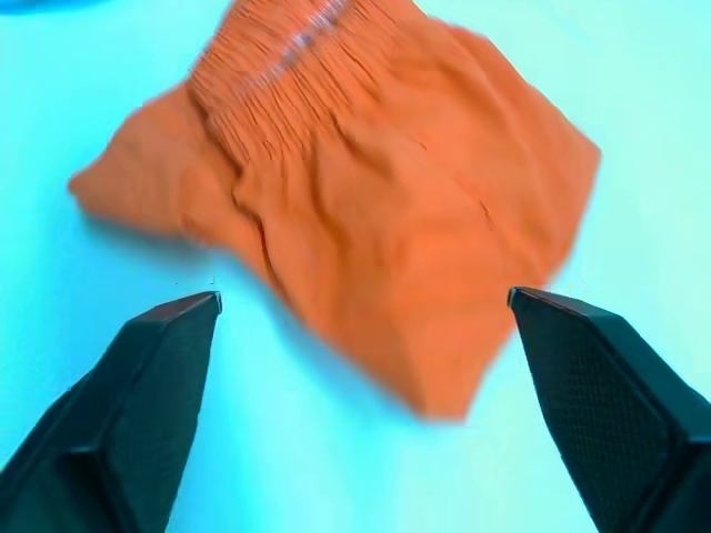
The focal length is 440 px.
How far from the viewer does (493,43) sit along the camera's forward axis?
26.0cm

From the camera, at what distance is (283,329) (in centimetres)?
18.2

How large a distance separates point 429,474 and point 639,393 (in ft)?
0.410

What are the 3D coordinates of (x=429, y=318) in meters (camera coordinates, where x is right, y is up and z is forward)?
(0.033, -0.022, 0.179)

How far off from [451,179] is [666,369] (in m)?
0.144

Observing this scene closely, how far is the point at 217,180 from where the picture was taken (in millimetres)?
187

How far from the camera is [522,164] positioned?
0.216m

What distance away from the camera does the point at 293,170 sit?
0.190 m

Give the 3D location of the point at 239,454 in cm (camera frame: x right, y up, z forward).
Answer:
(-4.1, -7.2, 16.5)

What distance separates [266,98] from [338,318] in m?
0.105

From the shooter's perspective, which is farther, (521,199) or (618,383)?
(521,199)

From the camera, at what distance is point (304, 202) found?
0.613 ft

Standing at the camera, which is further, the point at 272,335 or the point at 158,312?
the point at 272,335

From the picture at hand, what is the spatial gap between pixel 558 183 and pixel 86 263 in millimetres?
224

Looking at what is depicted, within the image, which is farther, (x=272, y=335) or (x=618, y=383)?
(x=272, y=335)

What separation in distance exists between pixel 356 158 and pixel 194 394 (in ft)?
0.433

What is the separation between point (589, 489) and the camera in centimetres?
7.3

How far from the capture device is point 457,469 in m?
0.169

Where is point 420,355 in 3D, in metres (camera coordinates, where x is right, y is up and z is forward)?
(0.028, -0.036, 0.175)

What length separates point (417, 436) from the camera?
17.3 cm

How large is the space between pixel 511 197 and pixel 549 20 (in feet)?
0.496
